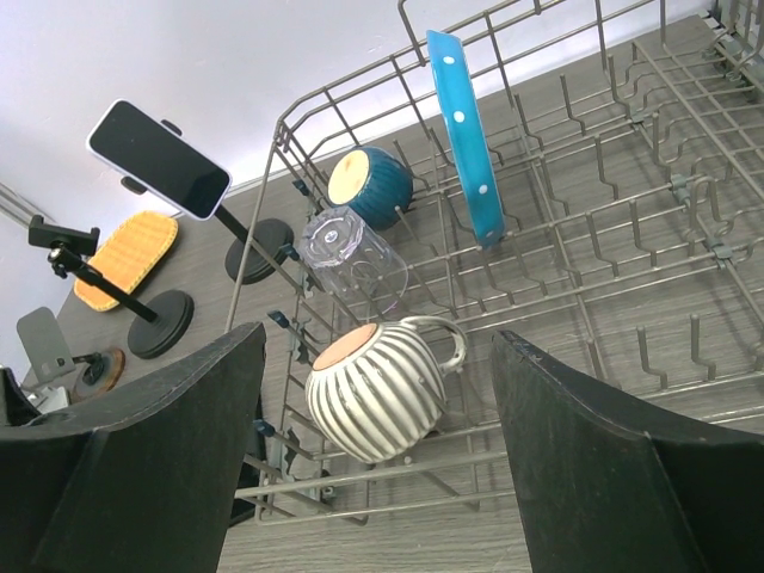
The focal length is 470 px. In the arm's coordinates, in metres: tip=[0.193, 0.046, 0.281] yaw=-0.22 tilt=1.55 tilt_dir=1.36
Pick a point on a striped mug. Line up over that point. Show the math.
Striped mug: pixel (375, 393)
Where the gripper would land: (543, 519)
Error right in the picture ~ -0.070 m
Error up in the picture ~ 0.057 m
Picture right, in the arm's axes = (cos(yaw), sin(yaw)) = (cos(-0.22), sin(-0.22)) = (0.976, -0.218)
Picture up, in the arm's axes = (-sin(yaw), cos(yaw)) = (0.218, 0.976)
Move = error right * picture right + error up * picture up = -0.070 * (0.976, -0.218) + 0.057 * (0.218, 0.976) = (-0.056, 0.071) m
Target = tip + move = (0.193, 0.046) + (-0.056, 0.071) = (0.137, 0.117) m
Distance to move = sqrt((-0.056)**2 + 0.071**2) = 0.090 m
Lined up already (within 0.02 m)? 0.090 >= 0.02, so no
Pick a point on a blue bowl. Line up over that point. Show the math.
Blue bowl: pixel (370, 182)
Where the gripper would land: (543, 519)
Error right in the picture ~ -0.085 m
Error up in the picture ~ 0.292 m
Picture right, in the arm's axes = (cos(yaw), sin(yaw)) = (cos(-0.22), sin(-0.22)) = (0.976, -0.218)
Picture up, in the arm's axes = (-sin(yaw), cos(yaw)) = (0.218, 0.976)
Move = error right * picture right + error up * picture up = -0.085 * (0.976, -0.218) + 0.292 * (0.218, 0.976) = (-0.019, 0.304) m
Target = tip + move = (0.193, 0.046) + (-0.019, 0.304) = (0.174, 0.350) m
Distance to move = sqrt((-0.019)**2 + 0.304**2) = 0.305 m
Lined up already (within 0.02 m)? 0.305 >= 0.02, so no
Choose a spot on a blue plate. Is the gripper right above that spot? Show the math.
Blue plate: pixel (447, 53)
Where the gripper would land: (543, 519)
Error right in the picture ~ 0.030 m, after correcting for the viewing angle (in raw pixels, the point is left of the landing spot)
Error up in the picture ~ 0.273 m
Picture right, in the arm's axes = (cos(yaw), sin(yaw)) = (cos(-0.22), sin(-0.22)) = (0.976, -0.218)
Picture up, in the arm's axes = (-sin(yaw), cos(yaw)) = (0.218, 0.976)
Move = error right * picture right + error up * picture up = 0.030 * (0.976, -0.218) + 0.273 * (0.218, 0.976) = (0.089, 0.260) m
Target = tip + move = (0.193, 0.046) + (0.089, 0.260) = (0.282, 0.306) m
Distance to move = sqrt(0.089**2 + 0.260**2) = 0.275 m
Lined up (within 0.02 m)? 0.275 >= 0.02, so no
